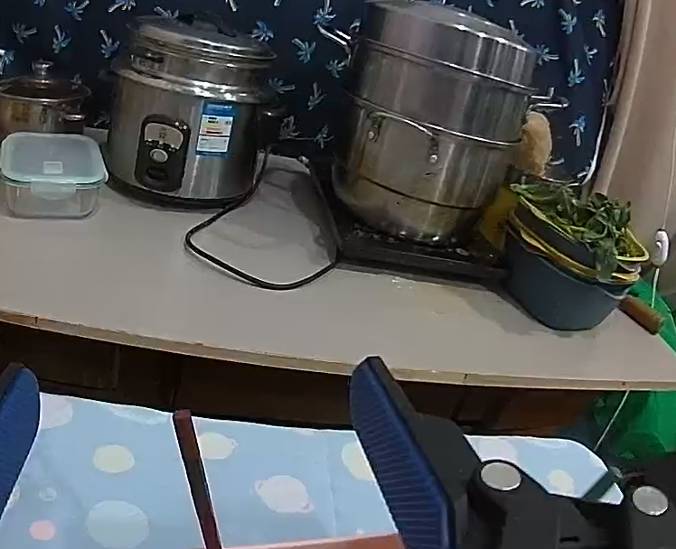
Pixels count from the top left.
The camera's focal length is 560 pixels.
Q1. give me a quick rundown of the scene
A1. A pale counter against a dark blue patterned curtain holds a rice cooker, a tall stacked pot, a lidded container and a basin topped with leafy greens. In front of it is a light blue surface with a planet-like print, and the gripper's jaws show along the bottom edge.

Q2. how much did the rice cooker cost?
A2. Can't tell from the photo

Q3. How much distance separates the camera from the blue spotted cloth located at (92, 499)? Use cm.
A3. About 38.1 centimetres.

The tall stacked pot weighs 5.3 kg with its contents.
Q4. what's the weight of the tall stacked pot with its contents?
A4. 5.3 kg

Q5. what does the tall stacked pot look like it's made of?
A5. Shiny metal, likely stainless steel

